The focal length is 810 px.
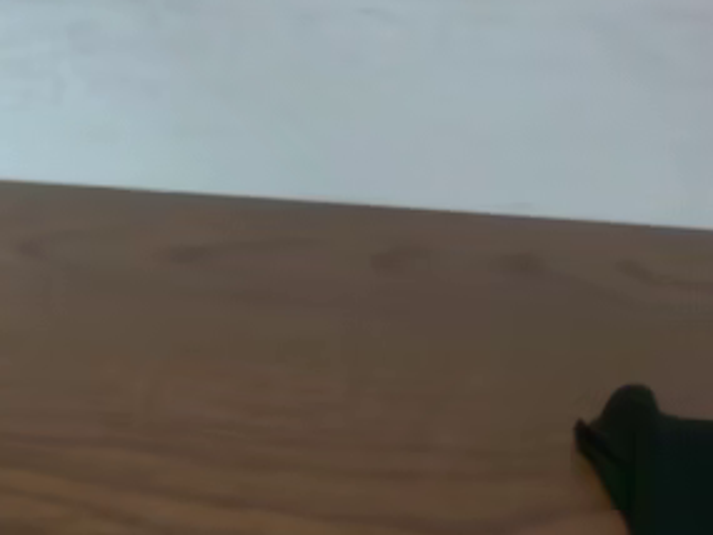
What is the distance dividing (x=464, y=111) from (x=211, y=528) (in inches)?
14.43

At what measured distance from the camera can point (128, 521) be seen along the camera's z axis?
0.319 m

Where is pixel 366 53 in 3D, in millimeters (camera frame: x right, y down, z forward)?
(6, -146, 568)

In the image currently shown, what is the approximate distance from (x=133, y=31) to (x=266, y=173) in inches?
5.31

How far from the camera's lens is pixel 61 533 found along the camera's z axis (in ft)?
1.017

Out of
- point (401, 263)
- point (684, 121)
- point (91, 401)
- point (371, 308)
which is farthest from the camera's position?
point (684, 121)

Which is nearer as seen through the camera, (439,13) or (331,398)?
(331,398)

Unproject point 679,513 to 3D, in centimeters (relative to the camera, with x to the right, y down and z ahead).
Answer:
(13.3, 10.2, 33.3)

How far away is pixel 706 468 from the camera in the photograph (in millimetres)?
358

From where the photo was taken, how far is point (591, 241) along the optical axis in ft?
1.918

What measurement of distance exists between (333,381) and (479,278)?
0.501 feet

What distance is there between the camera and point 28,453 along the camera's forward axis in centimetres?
35.0

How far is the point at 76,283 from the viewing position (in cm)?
48.8

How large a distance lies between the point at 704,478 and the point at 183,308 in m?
0.285

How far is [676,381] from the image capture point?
0.435 metres

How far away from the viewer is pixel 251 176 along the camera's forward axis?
1.997ft

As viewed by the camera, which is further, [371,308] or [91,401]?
[371,308]

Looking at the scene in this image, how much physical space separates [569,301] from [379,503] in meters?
0.222

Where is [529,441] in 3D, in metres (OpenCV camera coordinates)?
(0.081, 0.082, 0.383)

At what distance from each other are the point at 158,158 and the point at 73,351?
22.1 cm

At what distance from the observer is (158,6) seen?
1.833 ft

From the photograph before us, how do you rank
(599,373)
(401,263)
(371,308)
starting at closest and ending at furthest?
(599,373)
(371,308)
(401,263)
